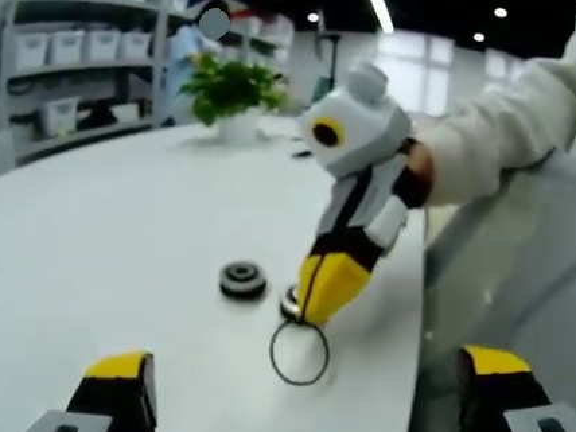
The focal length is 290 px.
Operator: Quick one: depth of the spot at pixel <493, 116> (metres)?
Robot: ~0.235 metres.
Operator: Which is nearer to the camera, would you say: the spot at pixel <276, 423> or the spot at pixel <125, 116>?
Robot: The spot at pixel <276, 423>.
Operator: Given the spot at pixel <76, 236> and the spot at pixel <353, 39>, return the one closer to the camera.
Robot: The spot at pixel <76, 236>.
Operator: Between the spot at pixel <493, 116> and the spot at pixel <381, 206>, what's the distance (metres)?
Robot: ~0.195 metres.
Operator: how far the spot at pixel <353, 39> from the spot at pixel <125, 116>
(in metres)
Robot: ~3.810 metres.
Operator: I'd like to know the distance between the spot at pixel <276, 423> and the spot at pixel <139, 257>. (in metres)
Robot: ~0.234 metres.
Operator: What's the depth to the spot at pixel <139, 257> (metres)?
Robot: ~0.291 metres.
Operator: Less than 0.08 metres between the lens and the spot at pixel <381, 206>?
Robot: No.
